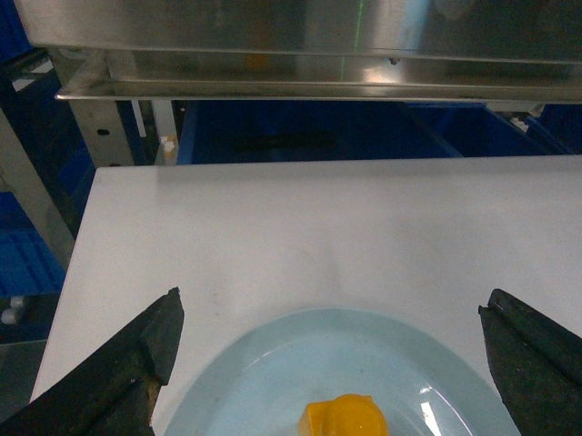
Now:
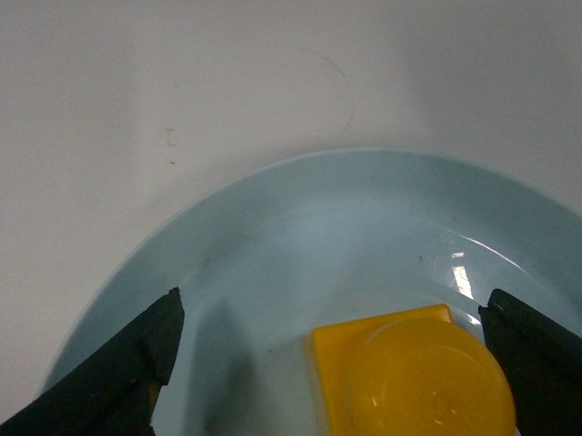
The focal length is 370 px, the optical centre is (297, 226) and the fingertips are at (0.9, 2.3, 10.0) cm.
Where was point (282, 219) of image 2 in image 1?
[281, 347]
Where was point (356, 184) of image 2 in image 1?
[324, 327]
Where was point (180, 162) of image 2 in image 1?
[222, 313]
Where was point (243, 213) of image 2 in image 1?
[260, 344]
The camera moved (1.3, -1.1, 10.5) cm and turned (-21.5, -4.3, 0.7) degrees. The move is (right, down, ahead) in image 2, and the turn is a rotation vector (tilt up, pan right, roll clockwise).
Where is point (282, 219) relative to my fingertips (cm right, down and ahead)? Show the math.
Match in image 1: (281, 347)
Lens distortion: small
Corrected for the turn = (281, 347) rotated by (21.5, 4.3, -0.7) degrees = (310, 204)
Parallax in x = 310 - 282 = 28 px
Pixels from centre = 310 - 297 = 13 px
Depth = (focal length × move right - pixels from centre × move ahead) / parallax = (370 × 1.3 - 13 × 10.5) / 28 = (481 - 136.5) / 28 = 344.5 / 28 = 12.3 cm
Right of the camera = (x - centre x) × depth / focal length = (282 - 297) × 12.3 / 370 = -0.5 cm
Down from the camera = (y - centre y) × depth / focal length = (219 - 226) × 12.3 / 370 = -0.2 cm
Offset = (right, down, depth) - fingertips = (-0.5, -0.2, 12.3) - (0.9, 2.3, 10.0) = (-1.4, -2.5, 2.3) cm
Is that point where the fingertips would close? no
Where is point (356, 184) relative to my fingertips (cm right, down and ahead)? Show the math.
Match in image 1: (324, 327)
Lens distortion: small
Corrected for the turn = (324, 327) rotated by (21.5, 4.3, -0.7) degrees = (352, 185)
Parallax in x = 352 - 356 = -4 px, too small to triangulate
Estimated depth ≈ 12.1 cm
Right of the camera = (x - centre x) × depth / focal length = (356 - 297) × 12.1 / 370 = 1.9 cm
Down from the camera = (y - centre y) × depth / focal length = (184 - 226) × 12.1 / 370 = -1.4 cm
Offset = (right, down, depth) - fingertips = (1.9, -1.4, 12.1) - (0.9, 2.3, 10.0) = (1.0, -3.7, 2.1) cm
Is that point where the fingertips would close? no
